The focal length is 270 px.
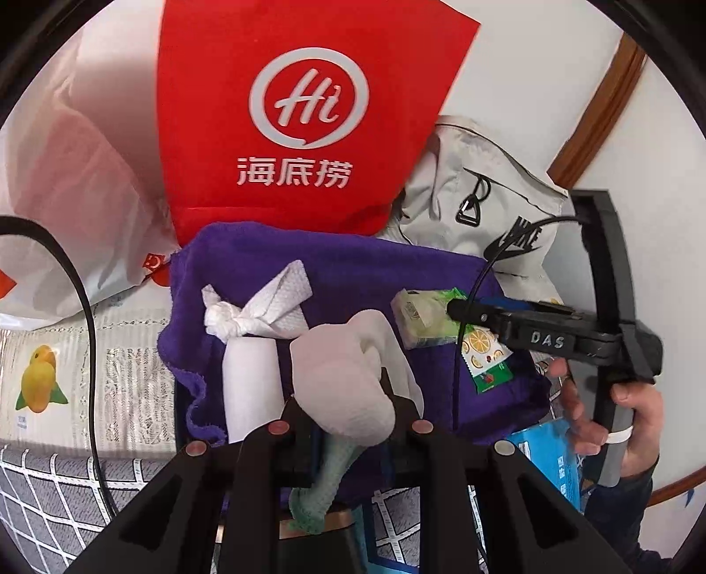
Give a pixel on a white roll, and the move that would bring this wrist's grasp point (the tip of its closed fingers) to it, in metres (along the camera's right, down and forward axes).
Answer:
(252,380), offset (-0.052, 0.005, 0.008)

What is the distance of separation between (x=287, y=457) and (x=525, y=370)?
0.280 metres

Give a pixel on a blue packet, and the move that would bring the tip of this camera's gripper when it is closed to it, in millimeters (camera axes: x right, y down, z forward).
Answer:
(547,459), offset (172, 97, 28)

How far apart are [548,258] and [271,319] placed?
0.691m

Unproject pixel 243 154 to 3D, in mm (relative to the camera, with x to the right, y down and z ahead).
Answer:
(-81, -117, 174)

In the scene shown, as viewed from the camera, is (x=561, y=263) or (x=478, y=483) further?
(x=561, y=263)

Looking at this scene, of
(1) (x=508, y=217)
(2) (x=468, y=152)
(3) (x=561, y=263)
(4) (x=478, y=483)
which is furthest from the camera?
(3) (x=561, y=263)

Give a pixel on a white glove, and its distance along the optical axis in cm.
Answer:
(344, 384), 7.5 cm

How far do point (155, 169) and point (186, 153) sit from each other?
0.062 metres

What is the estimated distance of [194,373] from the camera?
0.143 metres

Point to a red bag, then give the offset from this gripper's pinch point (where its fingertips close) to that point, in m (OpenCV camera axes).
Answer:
(305, 111), offset (-0.031, -0.175, 0.026)

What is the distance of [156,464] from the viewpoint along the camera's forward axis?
0.405ft

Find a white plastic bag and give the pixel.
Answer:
(66,199)

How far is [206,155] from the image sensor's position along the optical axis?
0.163 meters

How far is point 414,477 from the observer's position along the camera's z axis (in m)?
0.066

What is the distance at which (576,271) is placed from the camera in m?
0.486

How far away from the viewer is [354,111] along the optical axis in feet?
0.544

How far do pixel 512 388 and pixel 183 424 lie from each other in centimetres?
30.4

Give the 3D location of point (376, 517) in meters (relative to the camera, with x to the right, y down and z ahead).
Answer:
(0.020, 0.155, 0.156)

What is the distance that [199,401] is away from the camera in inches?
5.49

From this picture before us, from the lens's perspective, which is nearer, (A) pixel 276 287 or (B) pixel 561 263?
(A) pixel 276 287

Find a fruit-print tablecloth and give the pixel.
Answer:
[58,375]

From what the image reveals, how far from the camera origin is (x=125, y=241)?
0.541ft
